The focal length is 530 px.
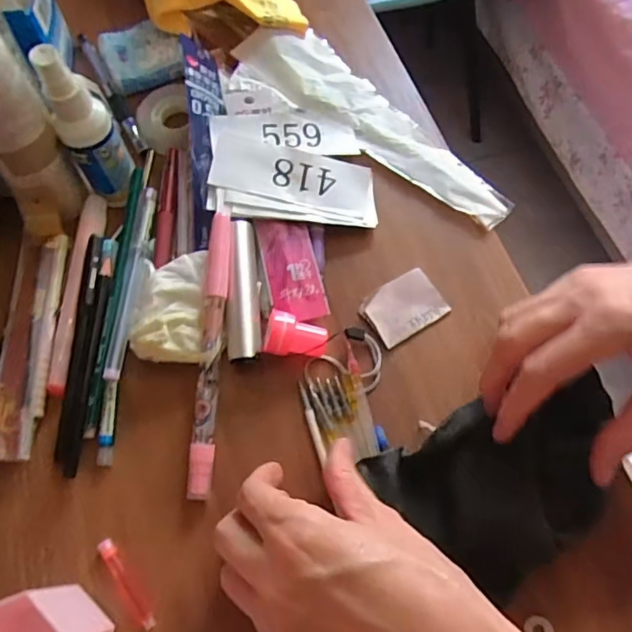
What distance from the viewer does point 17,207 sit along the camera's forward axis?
35.4cm

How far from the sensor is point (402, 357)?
33.3 centimetres

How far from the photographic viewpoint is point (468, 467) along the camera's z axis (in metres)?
0.29

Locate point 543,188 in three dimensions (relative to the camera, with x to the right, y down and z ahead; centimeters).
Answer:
(60.7, -33.9, 141.4)

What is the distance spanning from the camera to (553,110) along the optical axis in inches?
44.49

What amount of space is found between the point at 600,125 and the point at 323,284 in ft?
3.01

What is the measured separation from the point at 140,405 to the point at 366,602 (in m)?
0.19

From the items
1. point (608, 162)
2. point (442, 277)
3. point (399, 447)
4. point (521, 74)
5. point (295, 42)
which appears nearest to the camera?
point (399, 447)

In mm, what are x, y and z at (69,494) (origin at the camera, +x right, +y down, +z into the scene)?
(-145, 105, 313)

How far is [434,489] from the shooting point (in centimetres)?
28.3

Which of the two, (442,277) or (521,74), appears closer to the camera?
(442,277)

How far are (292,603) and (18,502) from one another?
19.6 centimetres

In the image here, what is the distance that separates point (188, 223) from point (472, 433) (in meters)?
0.23

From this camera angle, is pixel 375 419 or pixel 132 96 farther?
pixel 132 96

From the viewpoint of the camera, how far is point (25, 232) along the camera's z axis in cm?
36.0

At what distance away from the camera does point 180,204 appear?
369 mm

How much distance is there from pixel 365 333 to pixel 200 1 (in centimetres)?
29.9

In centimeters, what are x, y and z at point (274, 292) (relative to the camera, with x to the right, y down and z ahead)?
(-2.7, -1.5, 34.3)

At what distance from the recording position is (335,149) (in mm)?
389

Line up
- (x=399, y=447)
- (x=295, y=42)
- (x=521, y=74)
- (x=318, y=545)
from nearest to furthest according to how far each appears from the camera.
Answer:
1. (x=318, y=545)
2. (x=399, y=447)
3. (x=295, y=42)
4. (x=521, y=74)

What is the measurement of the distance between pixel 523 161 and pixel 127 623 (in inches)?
56.52

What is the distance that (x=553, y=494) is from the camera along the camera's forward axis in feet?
0.91

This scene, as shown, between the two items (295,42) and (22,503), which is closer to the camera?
(22,503)
